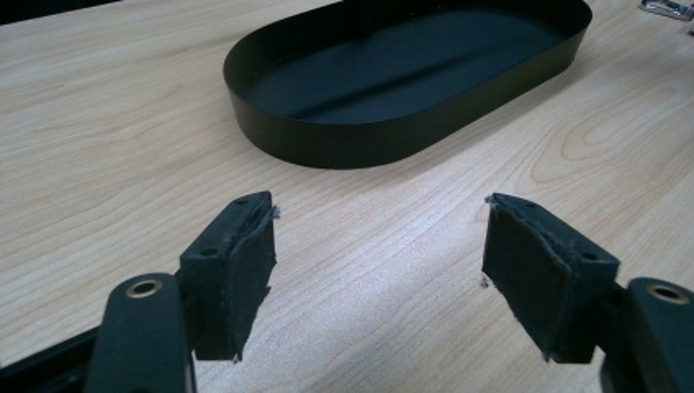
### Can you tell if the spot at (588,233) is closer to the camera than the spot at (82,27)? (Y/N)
Y

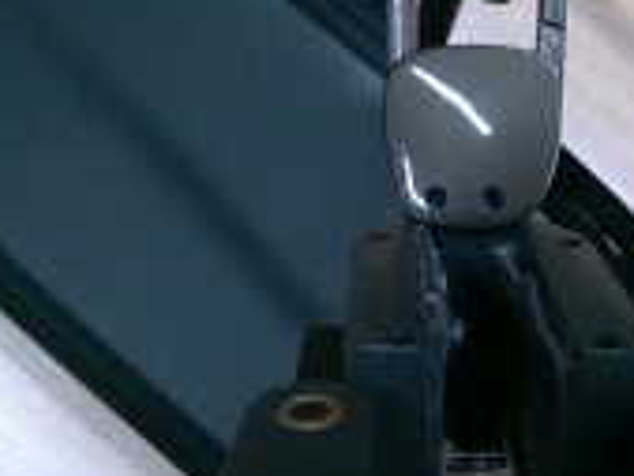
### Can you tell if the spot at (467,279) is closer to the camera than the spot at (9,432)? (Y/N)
Y

